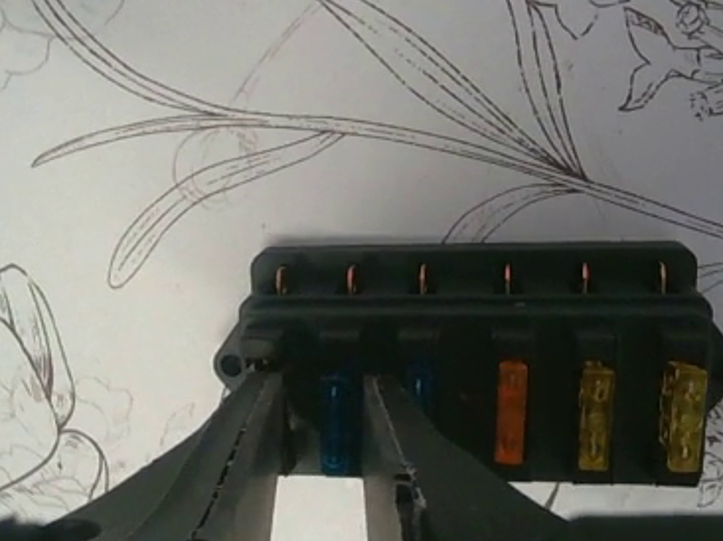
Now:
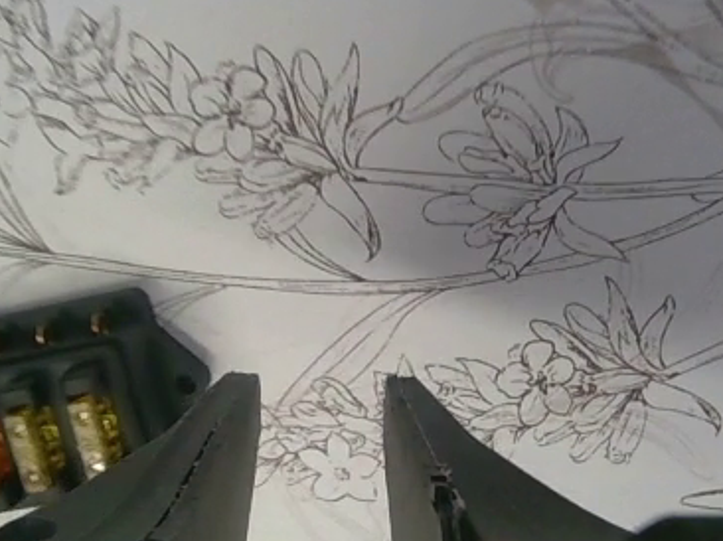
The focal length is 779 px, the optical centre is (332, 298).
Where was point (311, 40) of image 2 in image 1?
out of view
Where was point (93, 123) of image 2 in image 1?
[698, 33]
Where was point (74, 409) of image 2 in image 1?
[665, 376]
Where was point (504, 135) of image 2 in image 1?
out of view
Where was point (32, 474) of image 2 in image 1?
[593, 446]
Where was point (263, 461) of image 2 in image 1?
out of view
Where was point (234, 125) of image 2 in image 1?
out of view
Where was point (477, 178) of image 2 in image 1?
out of view
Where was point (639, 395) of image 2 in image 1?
out of view
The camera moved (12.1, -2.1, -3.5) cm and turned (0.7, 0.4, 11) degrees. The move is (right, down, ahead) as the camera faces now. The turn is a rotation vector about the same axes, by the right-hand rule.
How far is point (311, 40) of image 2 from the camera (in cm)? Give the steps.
In image 1: out of view, so can't triangulate
Depth by eye ≈ 18.2 cm
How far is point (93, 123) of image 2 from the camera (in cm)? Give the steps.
In image 1: (698, 33)
Lens distortion: small
Without the rotation = (698, 33) rotated by (-0.7, -0.4, -11) degrees = (634, -20)
Parallax in x = 634 - 93 = 541 px
Pixels from centre = 634 - 332 = 302 px
Depth = (focal length * move right - pixels from centre * move ahead) / parallax = (779 * 12.1 - 302 * (-3.5)) / 541 = (9425.9 - (-1057)) / 541 = 10482.9 / 541 = 19.4 cm
